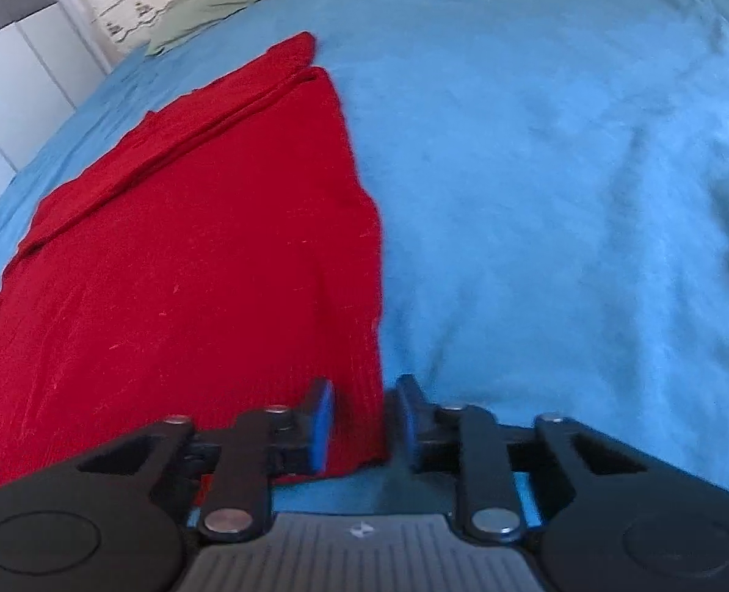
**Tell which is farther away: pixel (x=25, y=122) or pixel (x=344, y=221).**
pixel (x=25, y=122)

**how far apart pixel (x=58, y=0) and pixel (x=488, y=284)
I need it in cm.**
approx. 229.3 cm

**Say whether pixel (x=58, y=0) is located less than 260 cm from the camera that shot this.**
yep

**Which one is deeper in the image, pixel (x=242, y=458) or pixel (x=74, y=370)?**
pixel (x=74, y=370)

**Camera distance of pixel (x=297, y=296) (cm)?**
approx. 18.9 cm

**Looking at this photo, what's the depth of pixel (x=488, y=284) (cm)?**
approx. 17.5 cm

